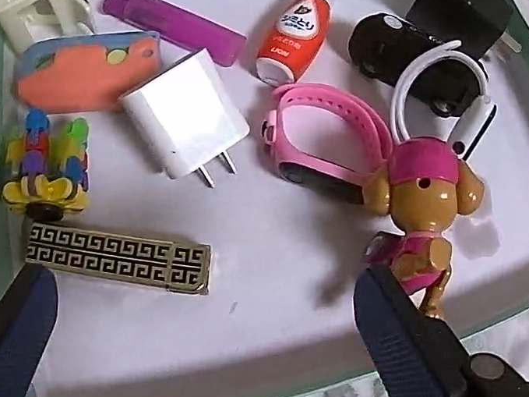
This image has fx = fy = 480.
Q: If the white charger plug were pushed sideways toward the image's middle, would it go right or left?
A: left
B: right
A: B
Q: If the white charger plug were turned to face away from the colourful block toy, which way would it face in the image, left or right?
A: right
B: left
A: A
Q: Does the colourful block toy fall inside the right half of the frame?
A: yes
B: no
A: B
